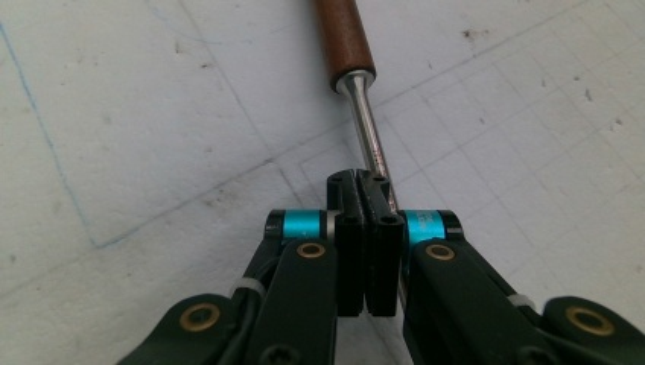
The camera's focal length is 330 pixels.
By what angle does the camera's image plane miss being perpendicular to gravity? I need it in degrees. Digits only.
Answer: 19
